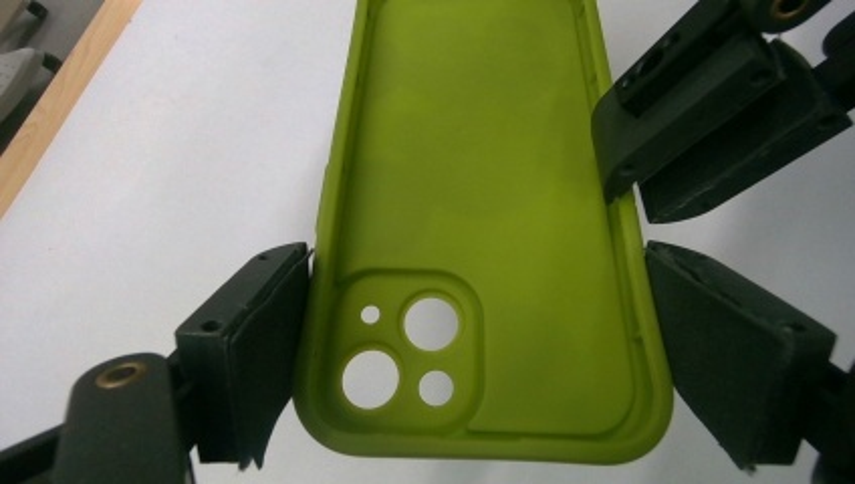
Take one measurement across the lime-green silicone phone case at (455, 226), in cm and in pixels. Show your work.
Physical size ≈ 6.7 cm
Edge pixels: (319, 222), (637, 233)
Size in pixels = √((637 − 319)² + (233 − 222)²) = 318 px
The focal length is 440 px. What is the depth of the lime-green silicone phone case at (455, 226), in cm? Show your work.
Distance = focal length × physical size / size in pixels = 440 × 6.7 / 318 = 9.3 cm
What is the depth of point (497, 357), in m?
0.084
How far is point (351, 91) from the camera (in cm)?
10.9
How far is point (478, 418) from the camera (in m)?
0.079
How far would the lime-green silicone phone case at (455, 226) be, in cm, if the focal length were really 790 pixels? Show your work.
Distance = focal length × physical size / size in pixels = 790 × 6.7 / 318 = 16.6 cm
